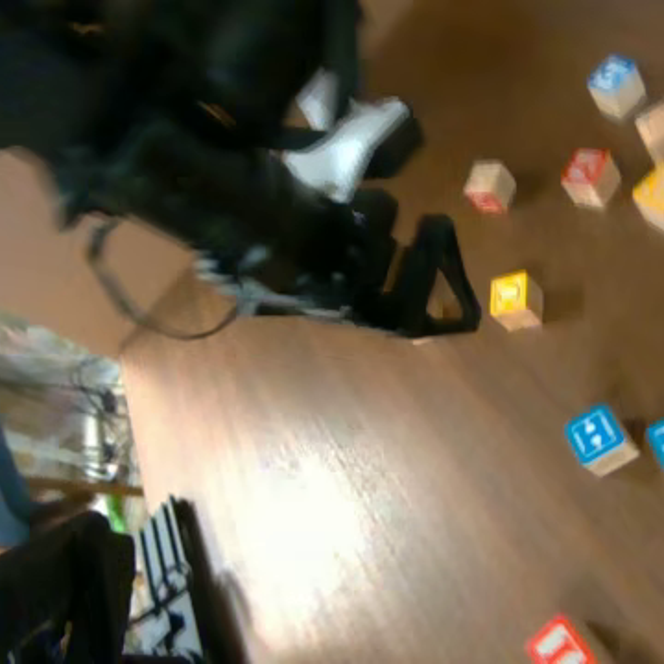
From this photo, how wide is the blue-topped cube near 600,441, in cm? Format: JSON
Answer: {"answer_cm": 3.3}
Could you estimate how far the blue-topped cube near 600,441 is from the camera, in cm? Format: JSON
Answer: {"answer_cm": 36.8}
